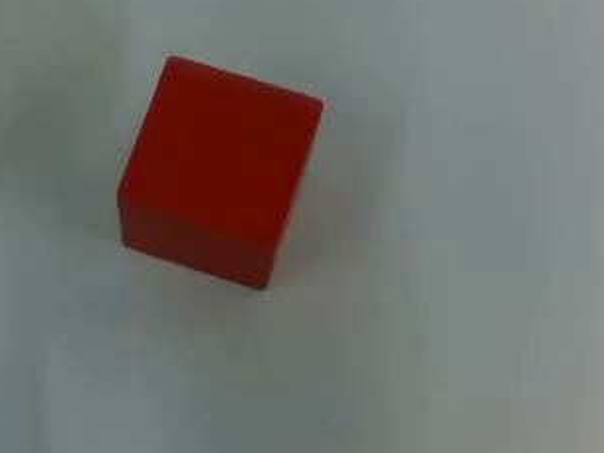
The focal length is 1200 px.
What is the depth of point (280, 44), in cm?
41.9
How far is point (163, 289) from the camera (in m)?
0.394
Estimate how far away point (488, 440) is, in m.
0.378
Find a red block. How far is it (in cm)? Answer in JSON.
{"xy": [222, 143], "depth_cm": 35.5}
